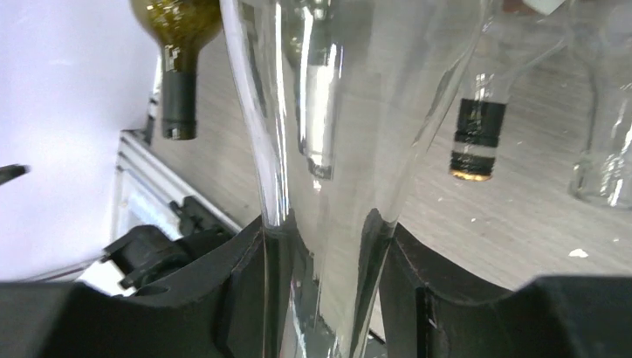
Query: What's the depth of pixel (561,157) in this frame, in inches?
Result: 11.2 in
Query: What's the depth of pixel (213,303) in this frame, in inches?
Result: 2.4 in
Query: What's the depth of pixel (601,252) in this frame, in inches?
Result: 10.9 in
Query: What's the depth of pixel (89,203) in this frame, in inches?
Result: 28.5 in
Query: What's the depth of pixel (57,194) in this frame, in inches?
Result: 26.3 in
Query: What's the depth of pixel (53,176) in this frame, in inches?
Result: 25.6 in
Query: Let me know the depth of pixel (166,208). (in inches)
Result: 25.3 in
